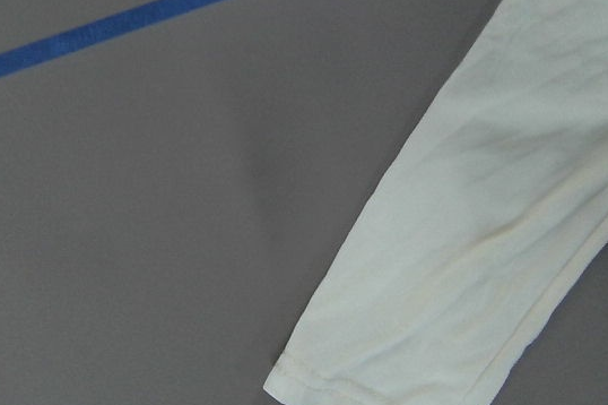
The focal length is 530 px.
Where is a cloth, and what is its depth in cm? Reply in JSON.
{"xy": [491, 213], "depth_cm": 24.8}
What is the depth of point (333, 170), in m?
0.244
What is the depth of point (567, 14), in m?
0.253
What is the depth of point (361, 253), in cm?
24.3
